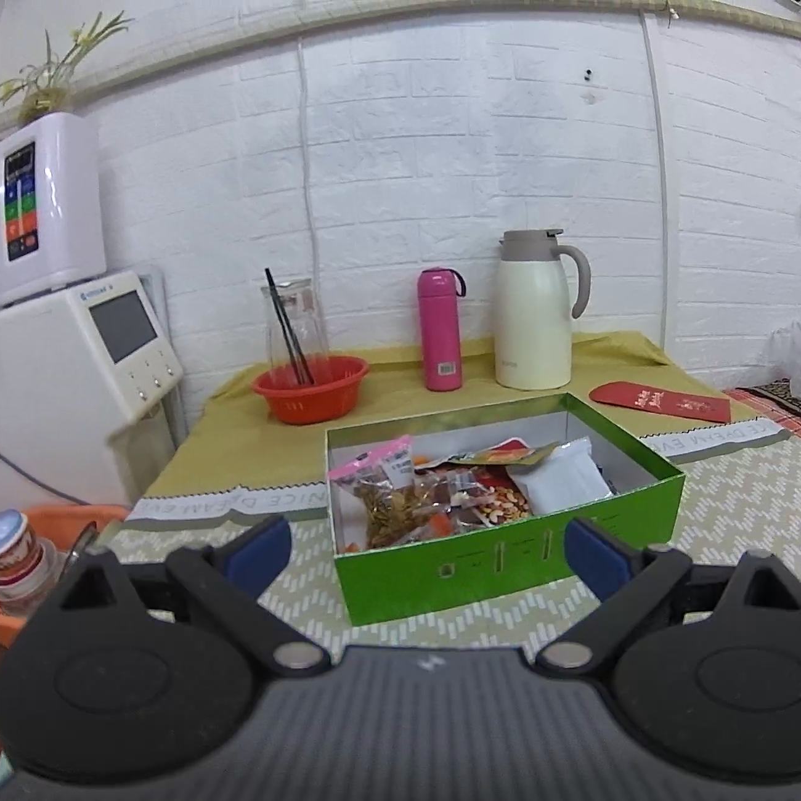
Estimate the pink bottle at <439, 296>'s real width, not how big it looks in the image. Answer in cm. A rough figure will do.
Something like 6 cm.
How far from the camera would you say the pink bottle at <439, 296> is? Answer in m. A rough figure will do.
0.71 m.
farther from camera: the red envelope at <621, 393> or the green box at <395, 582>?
The red envelope is further away.
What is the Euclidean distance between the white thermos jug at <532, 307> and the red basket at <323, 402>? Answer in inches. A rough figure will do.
My estimate is 14 in.
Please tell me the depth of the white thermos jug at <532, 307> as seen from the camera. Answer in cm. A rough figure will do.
70 cm, roughly.
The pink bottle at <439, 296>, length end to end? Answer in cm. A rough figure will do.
Probably 20 cm.
